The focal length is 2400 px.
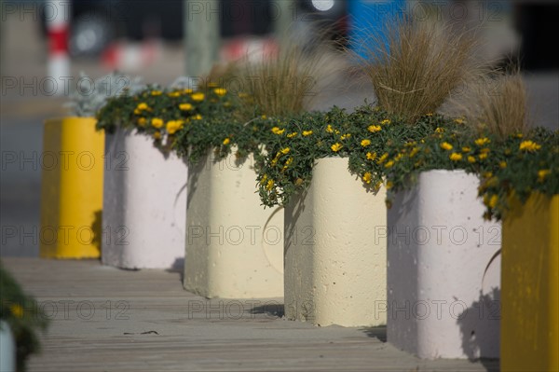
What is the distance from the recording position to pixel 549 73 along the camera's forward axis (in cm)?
3894

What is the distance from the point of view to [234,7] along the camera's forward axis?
5581 cm

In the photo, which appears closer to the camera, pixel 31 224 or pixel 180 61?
pixel 31 224

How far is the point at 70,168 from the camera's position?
18.7 meters

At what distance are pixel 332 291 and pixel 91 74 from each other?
135 ft

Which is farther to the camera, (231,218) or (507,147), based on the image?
(231,218)

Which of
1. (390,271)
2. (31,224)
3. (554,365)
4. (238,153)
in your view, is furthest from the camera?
(31,224)

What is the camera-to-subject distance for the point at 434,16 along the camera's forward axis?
13570 millimetres

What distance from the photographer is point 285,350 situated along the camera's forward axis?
10.9m

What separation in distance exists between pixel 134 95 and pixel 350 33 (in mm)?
3394

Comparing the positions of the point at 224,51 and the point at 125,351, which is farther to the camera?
the point at 224,51

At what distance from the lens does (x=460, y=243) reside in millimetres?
10102

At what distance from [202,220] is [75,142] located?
4104 millimetres

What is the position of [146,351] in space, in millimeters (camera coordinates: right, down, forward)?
(-600, 749, 10859)

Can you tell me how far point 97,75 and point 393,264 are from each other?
135ft

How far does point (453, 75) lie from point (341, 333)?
67.5 inches

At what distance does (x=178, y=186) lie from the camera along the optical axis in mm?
17109

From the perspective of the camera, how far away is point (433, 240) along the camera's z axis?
1003 centimetres

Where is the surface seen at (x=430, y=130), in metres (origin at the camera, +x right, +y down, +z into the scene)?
(0.78, -0.29, 12.32)

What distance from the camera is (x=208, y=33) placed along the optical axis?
27.2 metres

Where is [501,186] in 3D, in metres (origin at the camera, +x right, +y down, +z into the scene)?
(0.87, 0.00, 9.41)

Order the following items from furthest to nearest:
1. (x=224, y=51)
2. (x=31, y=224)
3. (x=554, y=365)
1. (x=224, y=51)
2. (x=31, y=224)
3. (x=554, y=365)

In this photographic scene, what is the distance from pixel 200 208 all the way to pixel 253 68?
1.39 m
